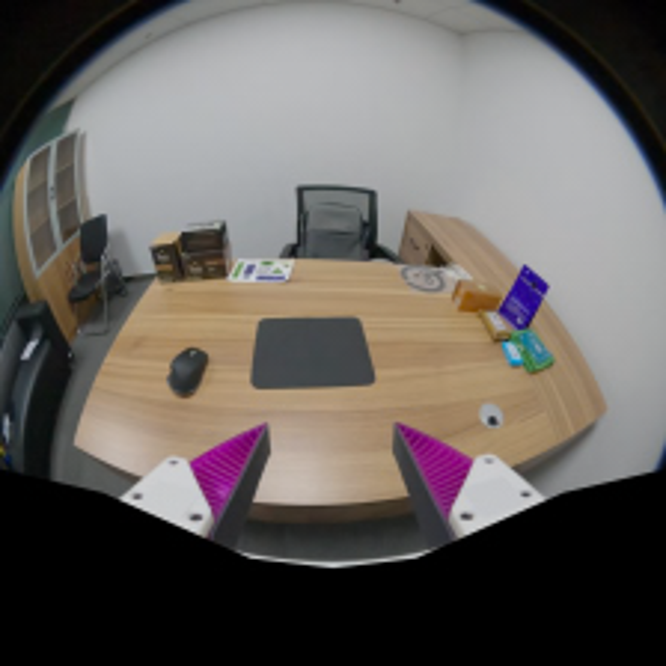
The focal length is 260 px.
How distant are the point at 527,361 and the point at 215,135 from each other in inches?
84.84

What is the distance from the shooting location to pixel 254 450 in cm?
12.2

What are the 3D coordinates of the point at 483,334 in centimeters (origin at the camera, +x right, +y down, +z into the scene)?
(44.0, 0.8, 67.5)

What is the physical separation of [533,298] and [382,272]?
0.530 metres

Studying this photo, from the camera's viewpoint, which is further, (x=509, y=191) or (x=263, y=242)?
(x=263, y=242)

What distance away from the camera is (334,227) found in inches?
46.45

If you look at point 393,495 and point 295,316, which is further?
point 295,316

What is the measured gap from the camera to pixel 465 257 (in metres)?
1.061

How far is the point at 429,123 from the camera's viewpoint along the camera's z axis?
131.3 cm

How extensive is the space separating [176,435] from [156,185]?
2069 millimetres

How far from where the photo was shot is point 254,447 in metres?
0.123

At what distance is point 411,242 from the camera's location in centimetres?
147.7

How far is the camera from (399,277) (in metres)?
0.847

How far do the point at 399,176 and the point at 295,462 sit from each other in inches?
75.69

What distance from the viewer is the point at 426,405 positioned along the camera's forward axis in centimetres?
49.5

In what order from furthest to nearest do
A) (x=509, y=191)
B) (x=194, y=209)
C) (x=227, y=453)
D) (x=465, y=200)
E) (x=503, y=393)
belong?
1. (x=194, y=209)
2. (x=465, y=200)
3. (x=509, y=191)
4. (x=503, y=393)
5. (x=227, y=453)

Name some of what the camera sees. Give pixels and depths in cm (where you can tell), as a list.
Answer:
- black office chair [340,224]: 117.9 cm
- wooden table [358,423]: 45.8 cm
- shelf [55,215]
- black mouse [188,370]: 45.5 cm
- dark grey mouse mat [310,355]: 56.5 cm
- blue-purple box [527,295]: 65.4 cm

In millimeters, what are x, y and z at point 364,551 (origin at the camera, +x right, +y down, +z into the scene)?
(126, 901, 764)
